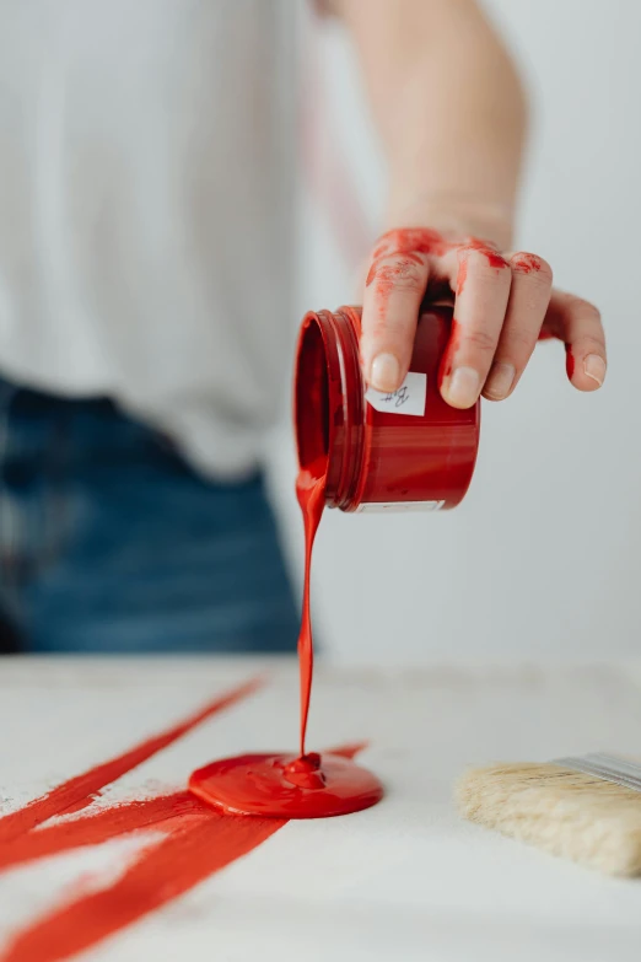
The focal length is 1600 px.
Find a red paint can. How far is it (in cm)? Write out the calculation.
Pixel: (380, 424)
Edge pixels: (303, 318), (446, 508)
Size in pixels = sqrt((446 - 303)^2 + (508 - 318)^2) = 238 px
Physical size ≈ 9.5 cm
Depth = focal length * physical size / size in pixels = 1600 * 9.5 / 238 = 63.9 cm
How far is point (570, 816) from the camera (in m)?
0.61
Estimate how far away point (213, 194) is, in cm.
94.6
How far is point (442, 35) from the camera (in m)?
0.84
